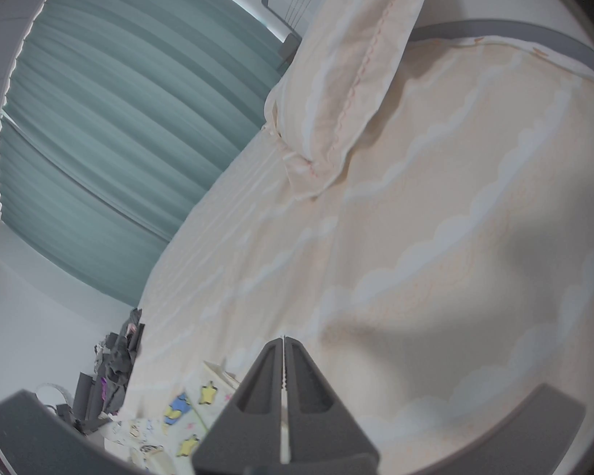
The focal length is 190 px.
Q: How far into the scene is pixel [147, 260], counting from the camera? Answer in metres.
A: around 1.537 m
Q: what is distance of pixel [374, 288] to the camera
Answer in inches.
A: around 4.3 in
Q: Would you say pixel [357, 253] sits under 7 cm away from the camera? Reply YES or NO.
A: NO
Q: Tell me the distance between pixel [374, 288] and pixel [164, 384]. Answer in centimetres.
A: around 35.0 cm
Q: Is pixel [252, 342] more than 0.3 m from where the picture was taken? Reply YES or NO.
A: NO
